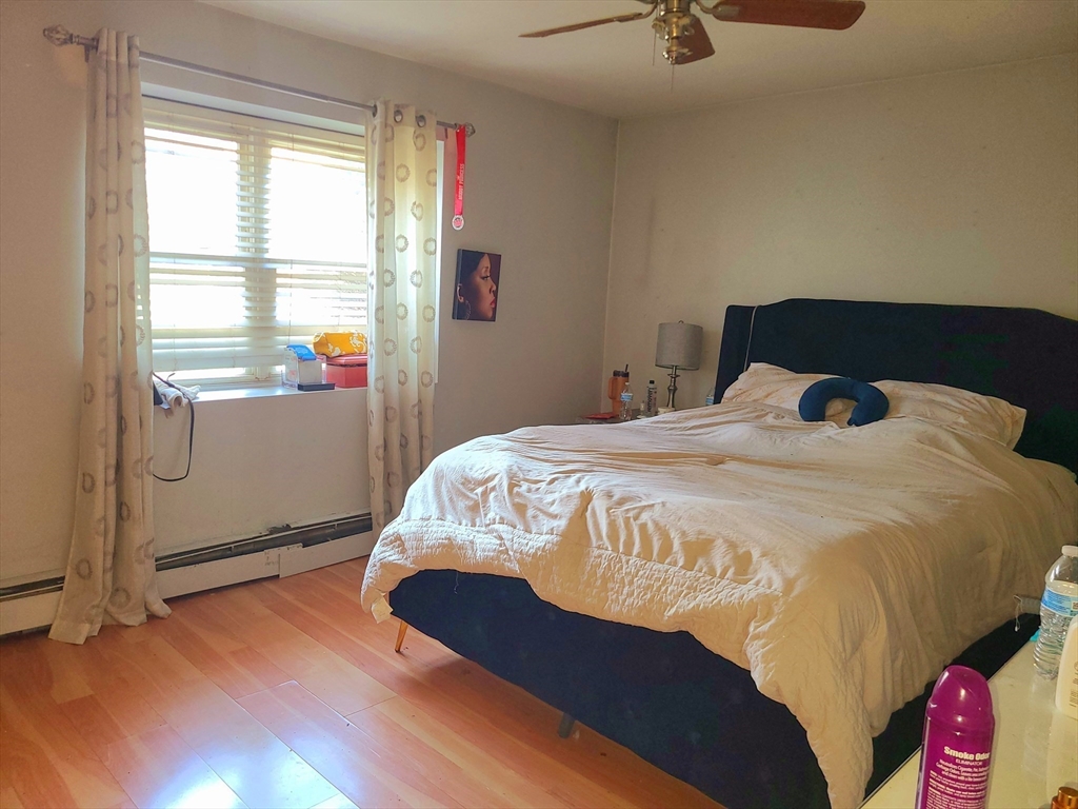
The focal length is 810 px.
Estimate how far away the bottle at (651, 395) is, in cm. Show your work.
Edge pixels: (653, 379), (650, 417)
Physical size ≈ 21.3 cm
Size in the image = √((653 - 650)² + (417 - 379)²) = 38 px
Distance from the camera = focal length × physical size / size in the image = 810 × 21.3 / 38 = 454.0 cm
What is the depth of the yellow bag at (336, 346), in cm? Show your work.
Edge pixels: (312, 345), (367, 344)
Physical size ≈ 27.2 cm
Size in the image = √((367 - 312)² + (345 - 344)²) = 55 px
Distance from the camera = focal length × physical size / size in the image = 810 × 27.2 / 55 = 400.6 cm
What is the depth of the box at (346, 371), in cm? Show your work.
Edge pixels: (324, 371), (367, 371)
Physical size ≈ 21.6 cm
Size in the image = 367 - 324 = 43 px
Distance from the camera = focal length × physical size / size in the image = 810 × 21.6 / 43 = 406.9 cm
